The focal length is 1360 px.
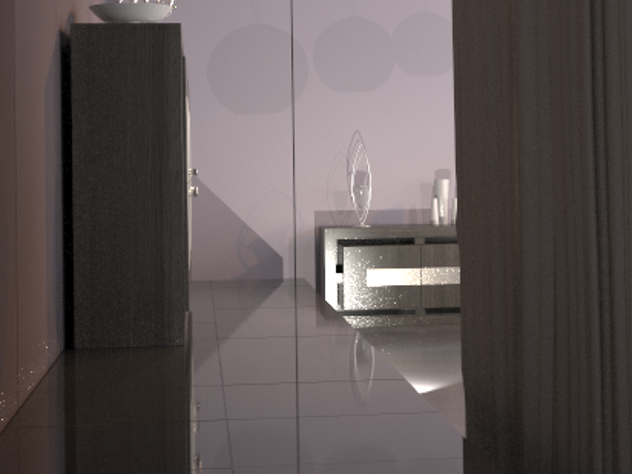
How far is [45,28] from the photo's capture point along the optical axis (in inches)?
160

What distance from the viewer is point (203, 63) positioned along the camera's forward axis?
7.86 metres

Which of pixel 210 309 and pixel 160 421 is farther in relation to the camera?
pixel 210 309

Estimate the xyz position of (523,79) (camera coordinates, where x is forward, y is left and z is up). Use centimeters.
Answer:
(290, -45, 34)

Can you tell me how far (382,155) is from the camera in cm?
798

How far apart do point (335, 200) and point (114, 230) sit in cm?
352

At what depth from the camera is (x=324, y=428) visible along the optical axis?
306cm

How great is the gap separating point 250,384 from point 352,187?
13.2 ft

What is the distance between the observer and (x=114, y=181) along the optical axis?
453cm

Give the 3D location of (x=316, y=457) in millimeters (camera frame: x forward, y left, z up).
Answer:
(2752, -3, -440)

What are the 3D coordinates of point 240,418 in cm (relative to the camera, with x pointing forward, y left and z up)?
(321, 18, -42)

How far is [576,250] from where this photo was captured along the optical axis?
2.58 meters

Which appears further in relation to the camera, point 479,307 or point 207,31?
point 207,31

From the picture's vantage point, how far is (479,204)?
11.3 ft

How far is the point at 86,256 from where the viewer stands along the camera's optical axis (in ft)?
14.9

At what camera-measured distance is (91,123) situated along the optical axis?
14.8 feet

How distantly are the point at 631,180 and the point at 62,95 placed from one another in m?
2.78

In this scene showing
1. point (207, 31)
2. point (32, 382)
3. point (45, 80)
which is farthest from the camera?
point (207, 31)

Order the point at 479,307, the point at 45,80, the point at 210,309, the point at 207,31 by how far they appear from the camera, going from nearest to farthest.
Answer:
1. the point at 479,307
2. the point at 45,80
3. the point at 210,309
4. the point at 207,31

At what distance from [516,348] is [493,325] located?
0.17 m

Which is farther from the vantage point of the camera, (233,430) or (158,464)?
(233,430)

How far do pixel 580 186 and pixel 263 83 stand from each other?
5491 millimetres

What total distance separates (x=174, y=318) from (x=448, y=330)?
10.0ft
